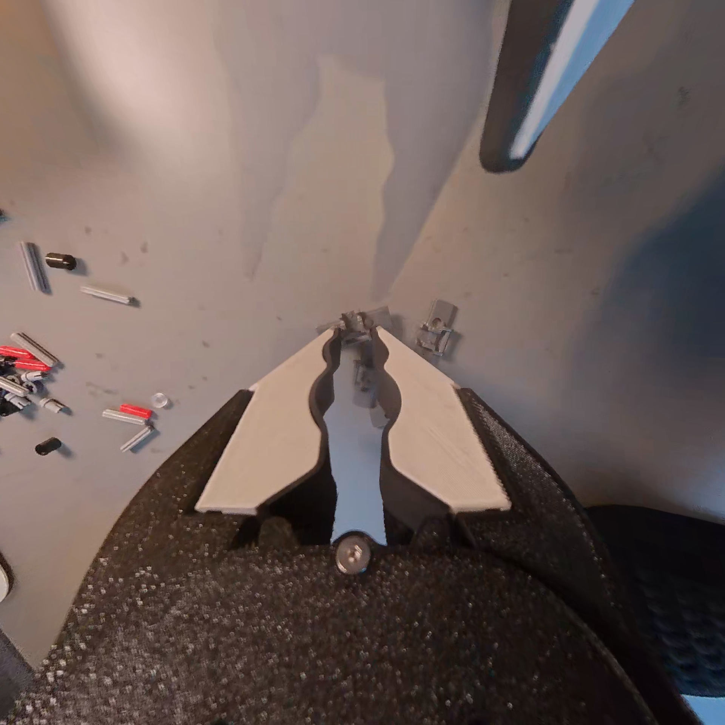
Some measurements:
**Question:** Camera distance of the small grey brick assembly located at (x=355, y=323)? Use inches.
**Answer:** 6.1 inches.

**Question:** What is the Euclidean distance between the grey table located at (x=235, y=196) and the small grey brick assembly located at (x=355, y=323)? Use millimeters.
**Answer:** 83 millimeters.

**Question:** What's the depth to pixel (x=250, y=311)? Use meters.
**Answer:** 0.160 meters.

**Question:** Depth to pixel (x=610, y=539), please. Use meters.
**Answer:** 0.178 meters.

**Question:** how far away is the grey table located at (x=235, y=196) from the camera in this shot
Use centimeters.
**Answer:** 14.5 centimeters.

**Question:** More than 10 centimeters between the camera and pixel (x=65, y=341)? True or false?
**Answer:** True.

